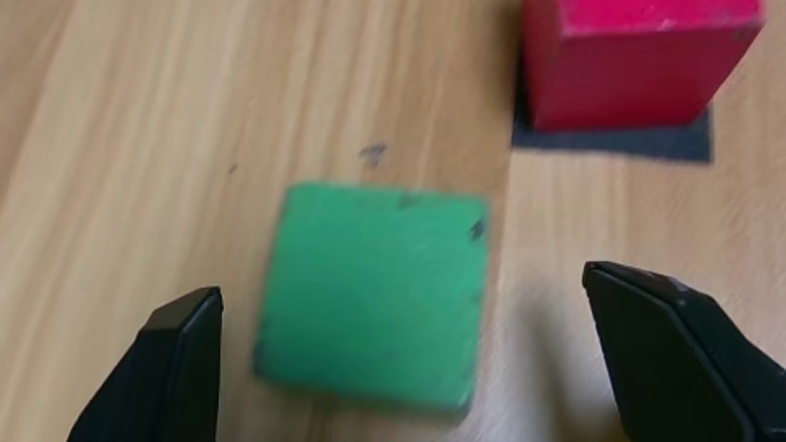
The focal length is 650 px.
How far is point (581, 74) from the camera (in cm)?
15.3
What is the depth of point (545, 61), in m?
0.16
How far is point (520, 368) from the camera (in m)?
0.16
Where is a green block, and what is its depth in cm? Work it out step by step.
Pixel: (370, 313)
Endpoints: (267, 283), (481, 306)
Apparent size = √((481 − 267)² + (306 − 283)²) = 215 px
Physical size ≈ 4.4 cm
Distance = focal length × physical size / apparent size = 650 × 4.4 / 215 = 13.3 cm
